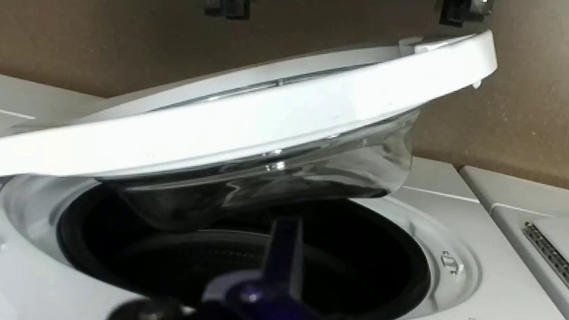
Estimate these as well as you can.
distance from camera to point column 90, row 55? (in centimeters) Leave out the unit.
122.7

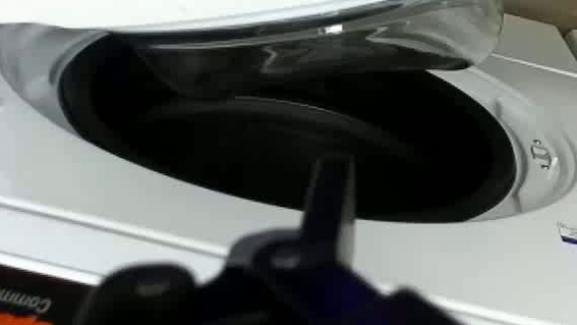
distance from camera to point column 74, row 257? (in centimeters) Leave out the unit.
44.5

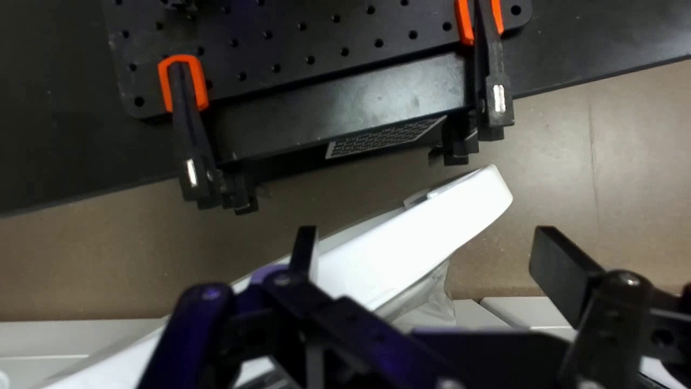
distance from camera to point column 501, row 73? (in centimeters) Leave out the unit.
26.2

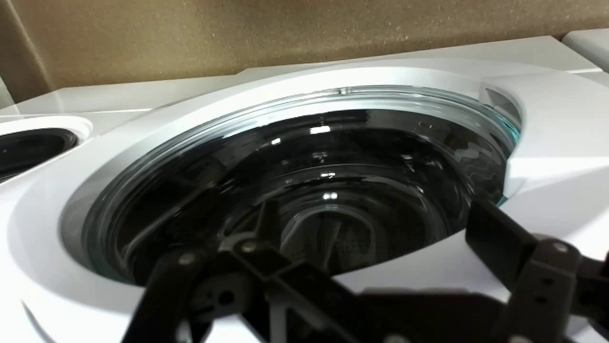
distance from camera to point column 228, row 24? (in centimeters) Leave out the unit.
89.3

